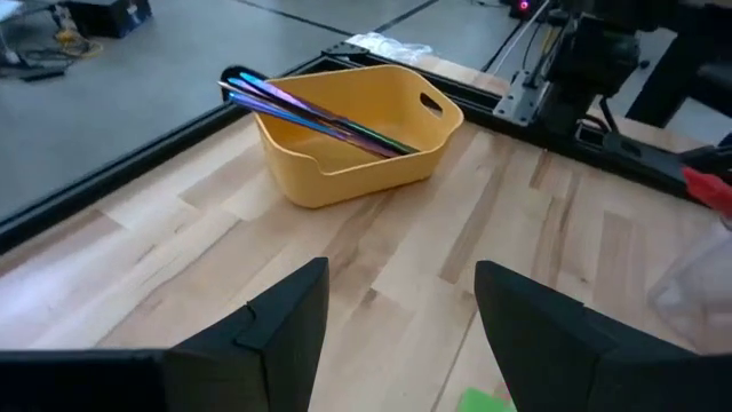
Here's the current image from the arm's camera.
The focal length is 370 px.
Robot self-check: advance 38 cm in gripper direction; still short of the orange tub at (368, 180)?
A) Yes
B) No
B)
Camera view: the orange tub at (368, 180) left or right of the gripper?
A) right
B) left
B)
